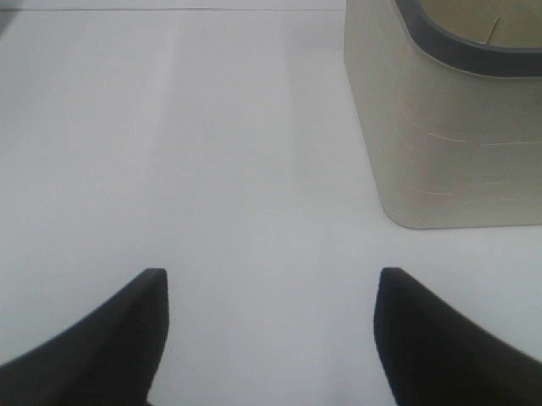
Prompt: Can you tell how far point [407, 335] is from the camera (centimetres)? No need to be exact.
Response: 10 cm

Prompt: Can you tell how far the bin at pixel [440, 144] is from the camera (centimetres)? No need to be exact.
Response: 31 cm

Prompt: Can you tell how far point [432, 347] is from the camera (centimetres)? No need to be exact.
Response: 9 cm

Prompt: Can you tell how far point [431, 41] is from the camera (centimetres)? No need to be exact.
Response: 26 cm

